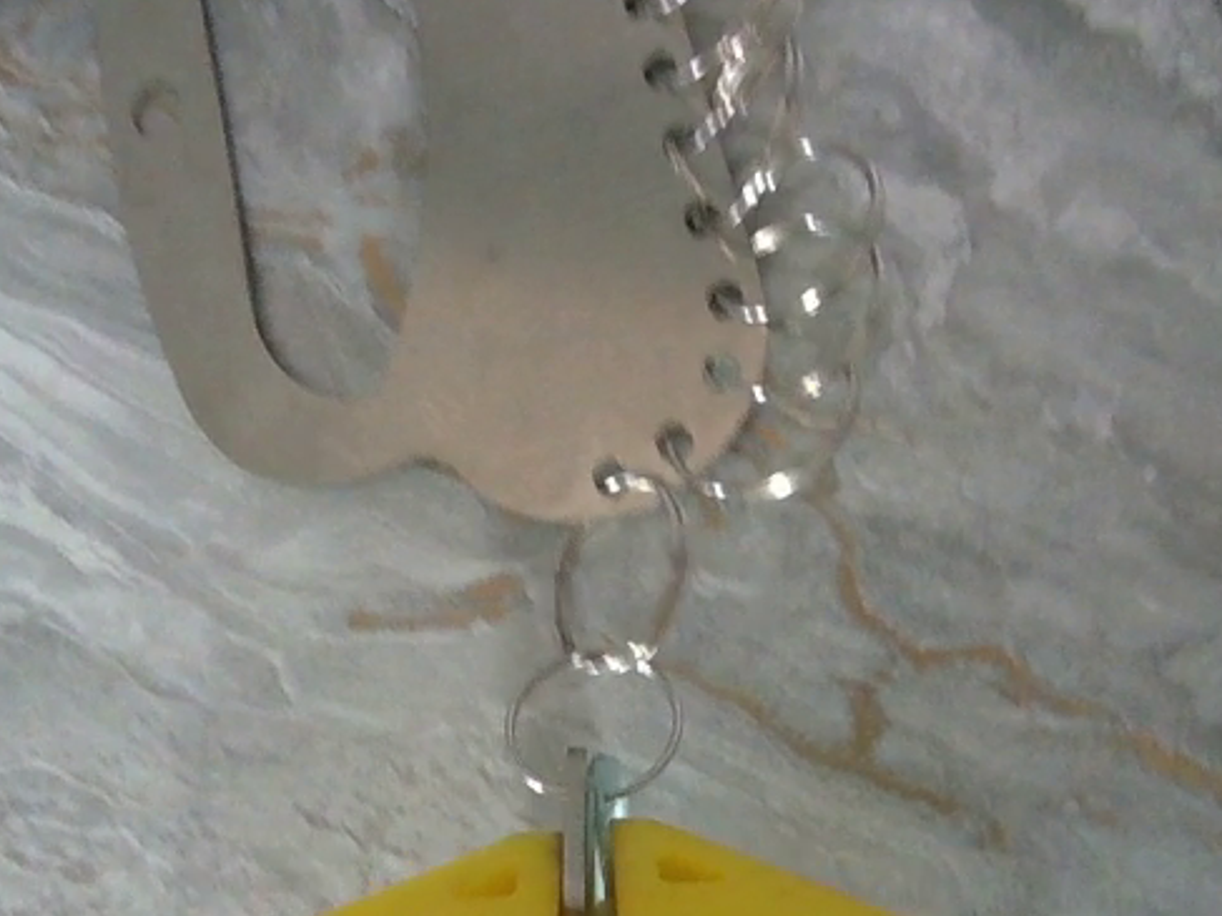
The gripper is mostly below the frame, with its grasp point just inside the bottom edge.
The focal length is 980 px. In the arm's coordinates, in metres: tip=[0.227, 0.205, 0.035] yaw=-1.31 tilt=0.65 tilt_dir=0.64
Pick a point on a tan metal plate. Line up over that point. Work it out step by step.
Tan metal plate: pixel (560, 330)
Where the gripper would land: (636, 839)
Error right in the image ≈ -0.008 m
Error up in the image ≈ 0.061 m
Image right, in the arm's axes = (cos(yaw), sin(yaw)) = (cos(-1.31), sin(-1.31)) = (0.258, -0.966)
Image up, in the arm's axes = (-sin(yaw), cos(yaw)) = (0.966, 0.258)
Move = error right × image right + error up × image up = -0.008 × (0.258, -0.966) + 0.061 × (0.966, 0.258) = (0.057, 0.023) m
Target = tip + move = (0.227, 0.205) + (0.057, 0.023) = (0.284, 0.228) m
Length of the move = √(0.057² + 0.023²) = 0.061 m
Lined up before the move (within 0.02 m)? 0.061 ≥ 0.02, so no
